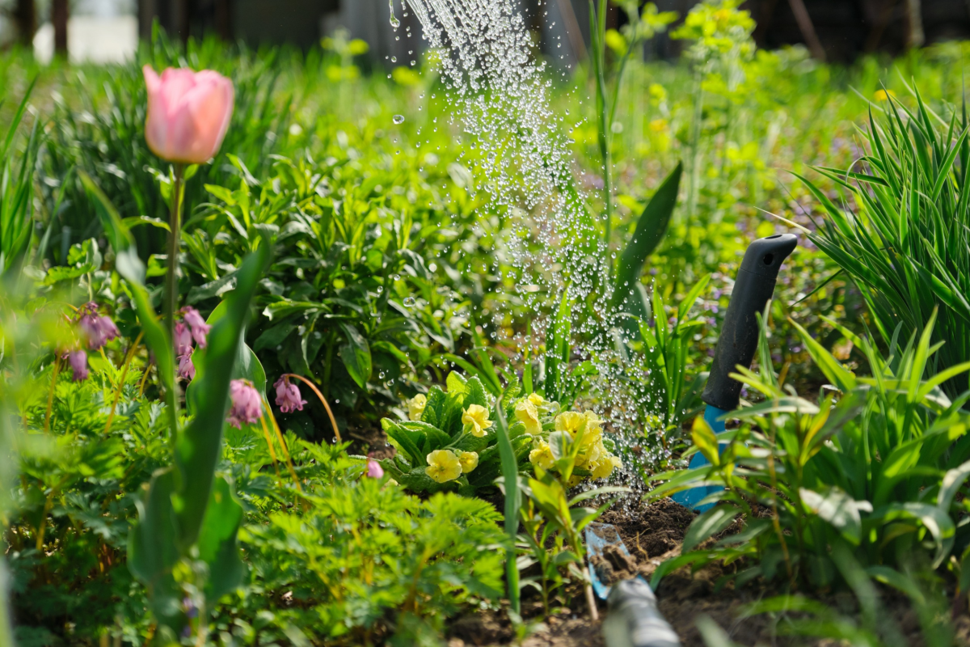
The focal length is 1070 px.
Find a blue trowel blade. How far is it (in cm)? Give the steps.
Pixel: (702, 462)
Opposite edges: (692, 507), (717, 408)
Apparent span = √((717 − 692)² + (507 − 408)²) = 102 px
True span ≈ 8.3 cm
Depth = focal length × true span / apparent span = 1070 × 8.3 / 102 = 87.1 cm
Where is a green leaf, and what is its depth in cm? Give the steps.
Pixel: (213, 404)
Opposite edges: (179, 544), (263, 244)
Apparent span = √((263 − 179)² + (544 − 244)²) = 312 px
True span ≈ 18.0 cm
Depth = focal length × true span / apparent span = 1070 × 18.0 / 312 = 61.7 cm
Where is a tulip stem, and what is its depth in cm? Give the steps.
Pixel: (173, 285)
Opposite edges: (170, 441), (176, 163)
Apparent span = √((176 − 170)² + (441 − 163)²) = 278 px
True span ≈ 16.1 cm
Depth = focal length × true span / apparent span = 1070 × 16.1 / 278 = 62.0 cm
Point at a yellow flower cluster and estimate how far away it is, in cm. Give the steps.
Pixel: (587, 446)
Opposite edges: (516, 412), (622, 462)
Apparent span = √((622 − 516)² + (462 − 412)²) = 117 px
True span ≈ 9.1 cm
Depth = focal length × true span / apparent span = 1070 × 9.1 / 117 = 83.2 cm
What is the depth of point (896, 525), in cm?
66.2
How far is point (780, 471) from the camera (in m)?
0.677
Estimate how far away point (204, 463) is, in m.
0.619
